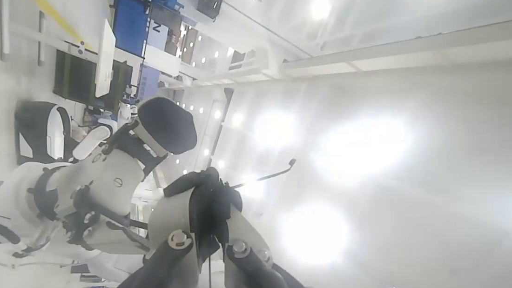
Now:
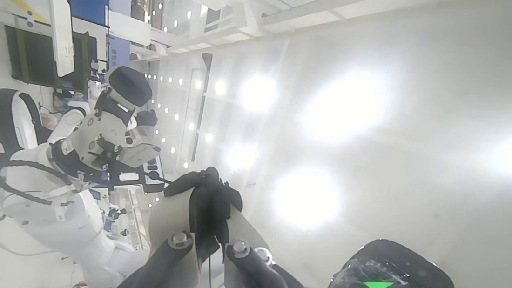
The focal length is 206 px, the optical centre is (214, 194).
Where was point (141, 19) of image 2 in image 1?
[173, 53]
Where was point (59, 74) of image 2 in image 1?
[96, 94]
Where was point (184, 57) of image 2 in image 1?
[207, 89]
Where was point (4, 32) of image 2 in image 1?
[55, 55]
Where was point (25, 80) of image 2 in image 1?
[64, 96]
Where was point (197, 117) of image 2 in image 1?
[212, 144]
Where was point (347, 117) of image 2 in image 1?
[360, 159]
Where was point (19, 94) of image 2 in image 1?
[57, 108]
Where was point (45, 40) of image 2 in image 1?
[89, 65]
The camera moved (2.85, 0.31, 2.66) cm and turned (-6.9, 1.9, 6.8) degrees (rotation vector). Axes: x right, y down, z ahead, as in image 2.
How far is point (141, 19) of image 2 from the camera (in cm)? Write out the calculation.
Match in image 1: (173, 53)
Lens distortion: small
Without the rotation = (173, 53) rotated by (6.9, -1.9, -6.8) degrees = (142, 19)
Parallax in x = 142 − 141 = 1 px, too small to triangulate
Estimated depth ≈ 561.2 cm
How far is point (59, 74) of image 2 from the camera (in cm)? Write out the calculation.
Match in image 1: (96, 94)
Lens distortion: small
Without the rotation = (96, 94) rotated by (6.9, -1.9, -6.8) degrees = (65, 76)
Parallax in x = 65 − 59 = 6 px, too small to triangulate
Estimated depth ≈ 163.6 cm
